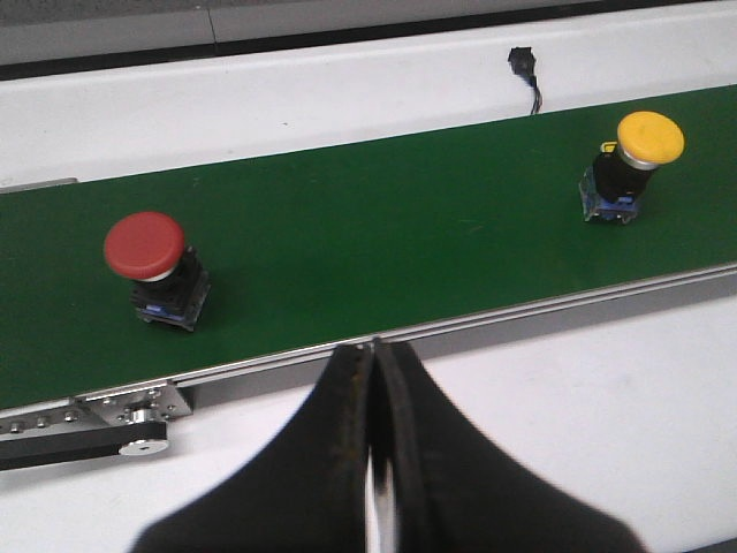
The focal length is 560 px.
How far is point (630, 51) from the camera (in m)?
0.579
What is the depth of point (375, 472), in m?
0.112
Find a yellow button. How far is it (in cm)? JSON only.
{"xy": [648, 135], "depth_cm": 33.4}
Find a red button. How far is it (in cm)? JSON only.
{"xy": [144, 244], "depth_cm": 28.2}
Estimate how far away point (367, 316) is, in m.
0.347
